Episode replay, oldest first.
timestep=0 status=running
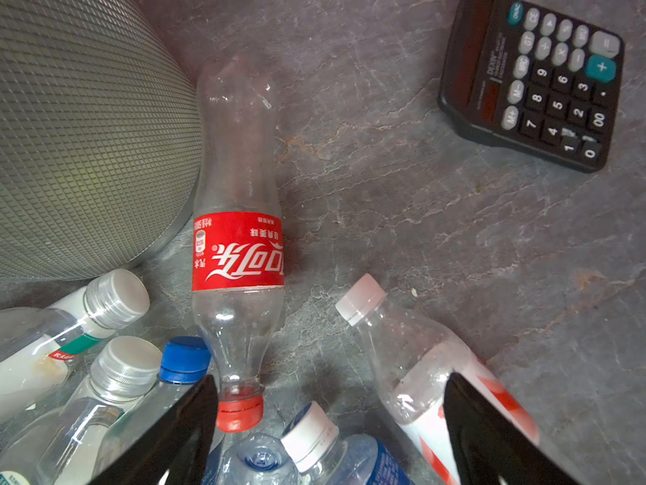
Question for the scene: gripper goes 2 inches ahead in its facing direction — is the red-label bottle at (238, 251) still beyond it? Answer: yes
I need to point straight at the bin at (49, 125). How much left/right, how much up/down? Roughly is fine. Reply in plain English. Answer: Slide 5 inches to the left and 3 inches up.
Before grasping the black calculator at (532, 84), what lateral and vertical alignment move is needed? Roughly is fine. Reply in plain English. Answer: Needs 7 inches to the right and 4 inches up to point at the black calculator at (532, 84).
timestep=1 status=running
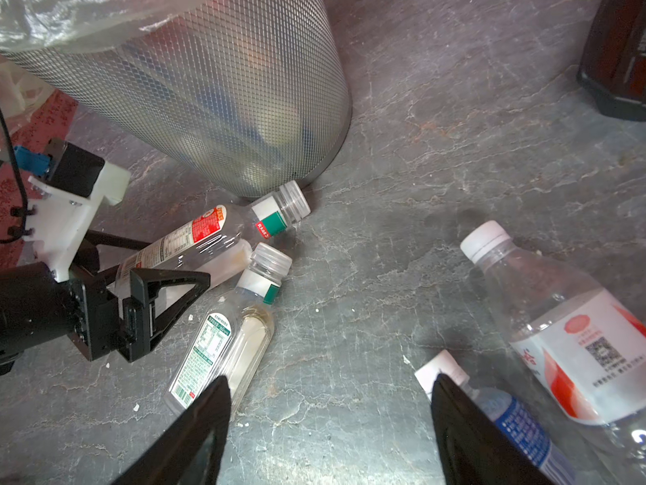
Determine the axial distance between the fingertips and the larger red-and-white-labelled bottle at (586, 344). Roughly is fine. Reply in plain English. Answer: Around 2 inches to go.
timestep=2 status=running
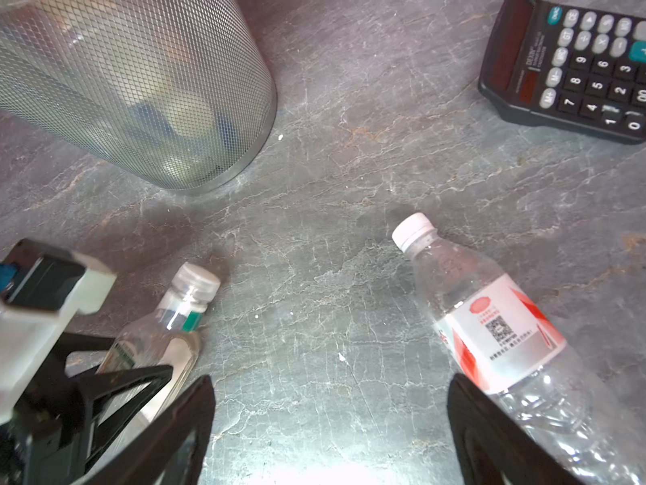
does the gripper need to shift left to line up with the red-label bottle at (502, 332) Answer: no
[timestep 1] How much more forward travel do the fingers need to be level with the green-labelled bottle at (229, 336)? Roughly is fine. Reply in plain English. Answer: Looks like 5 inches.
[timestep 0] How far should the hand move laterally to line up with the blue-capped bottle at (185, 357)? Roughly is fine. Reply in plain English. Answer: Something like 4 inches to the left.
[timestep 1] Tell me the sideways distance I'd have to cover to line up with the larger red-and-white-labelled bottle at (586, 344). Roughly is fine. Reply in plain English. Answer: 6 inches to the right, roughly.
